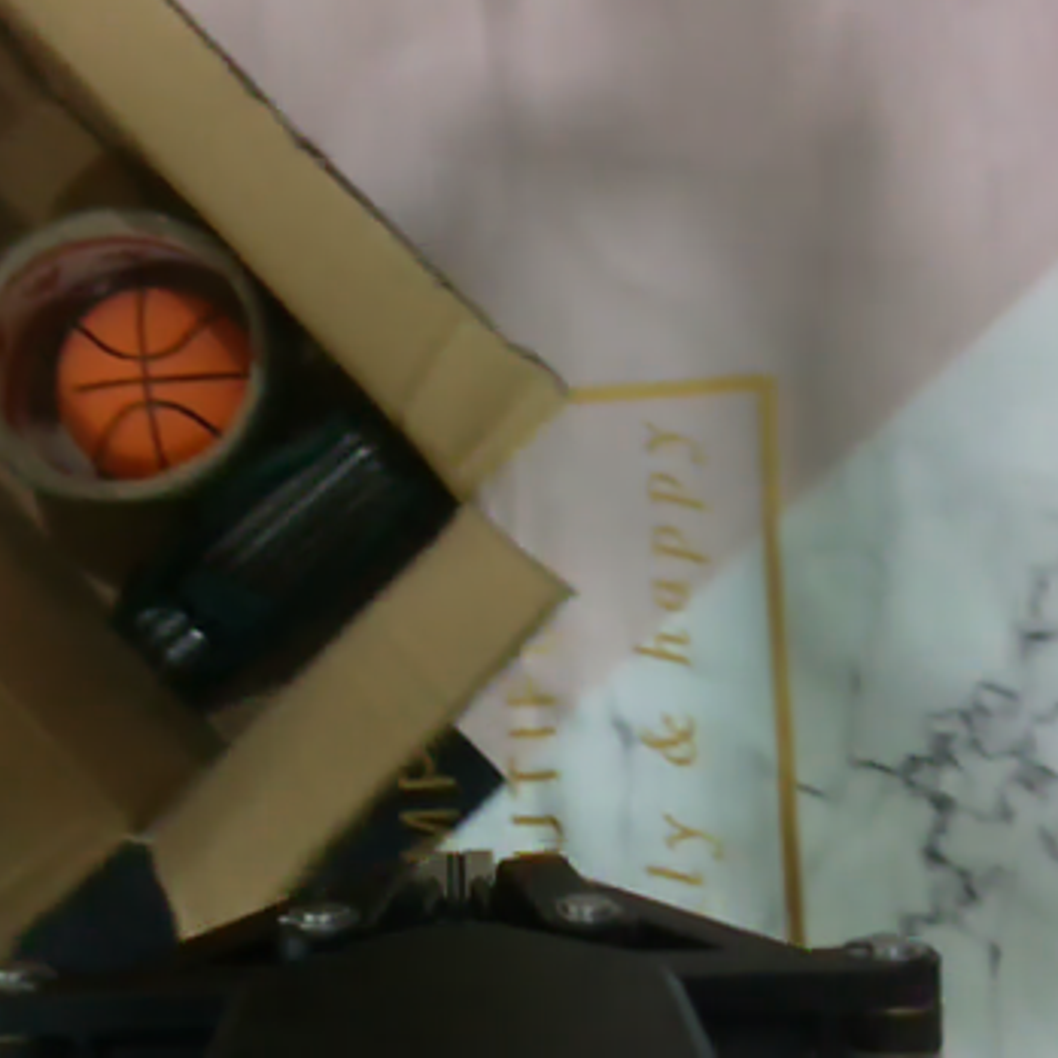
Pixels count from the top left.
1. I'm wondering whether the orange ball located at [156, 360] is less wide than 97 millimetres. Write 1 for yes and 0 for no.
1
